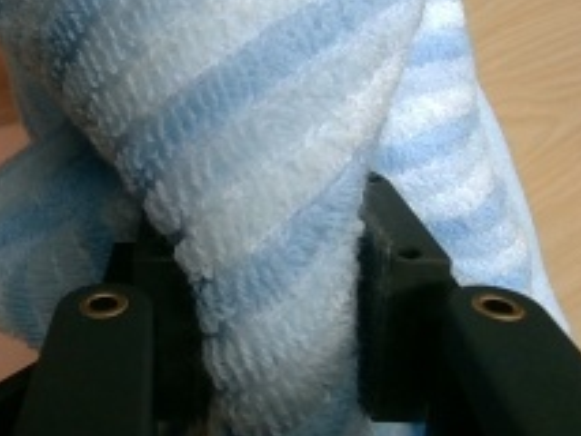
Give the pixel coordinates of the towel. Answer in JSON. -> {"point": [249, 80]}
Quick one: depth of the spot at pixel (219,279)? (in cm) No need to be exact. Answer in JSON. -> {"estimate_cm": 8}
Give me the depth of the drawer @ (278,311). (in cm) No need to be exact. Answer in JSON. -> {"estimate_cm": null}
